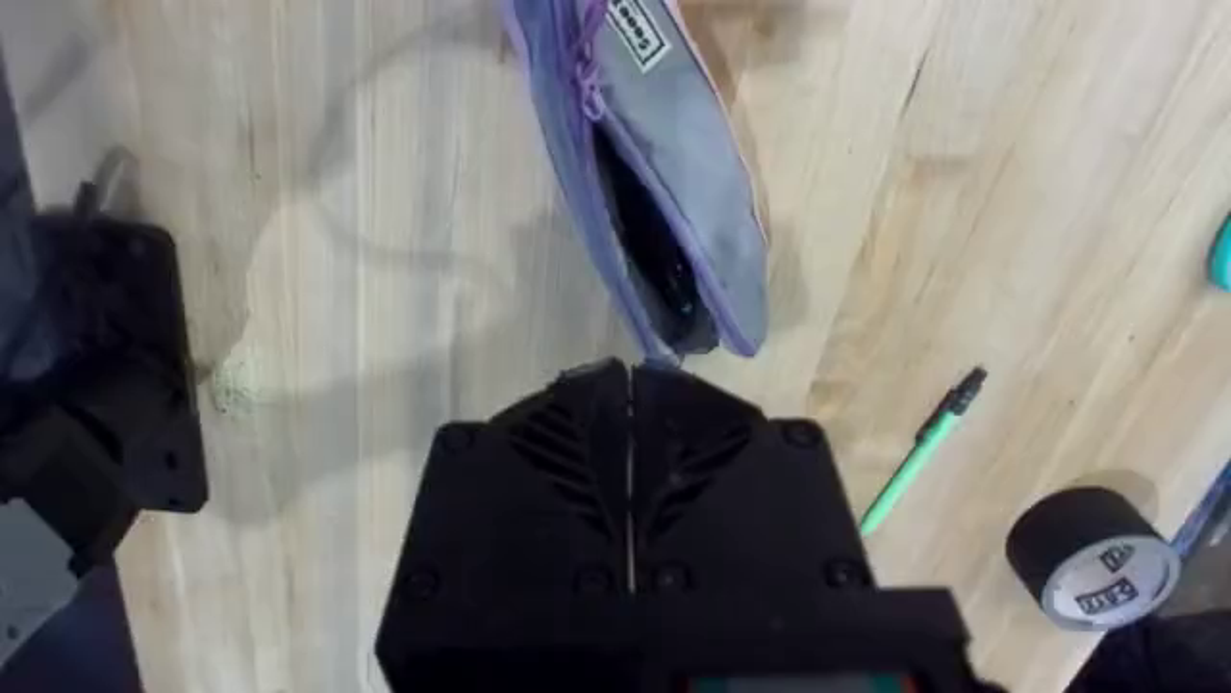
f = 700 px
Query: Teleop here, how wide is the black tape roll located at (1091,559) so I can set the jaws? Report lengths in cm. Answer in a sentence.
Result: The width of the black tape roll located at (1091,559) is 10.8 cm.
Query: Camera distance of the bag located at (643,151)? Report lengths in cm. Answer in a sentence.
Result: The bag located at (643,151) appears at a camera distance of 28.1 cm.
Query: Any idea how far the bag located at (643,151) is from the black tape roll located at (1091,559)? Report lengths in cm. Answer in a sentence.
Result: The direct distance between the bag located at (643,151) and the black tape roll located at (1091,559) works out to 42.5 cm.
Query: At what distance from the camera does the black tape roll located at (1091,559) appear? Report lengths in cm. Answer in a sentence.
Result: Relative to the camera, the black tape roll located at (1091,559) sits at a depth of 47.2 cm.
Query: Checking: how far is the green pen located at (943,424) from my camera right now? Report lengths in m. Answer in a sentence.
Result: Seen from the camera, the green pen located at (943,424) lies at a depth of 0.460 m.
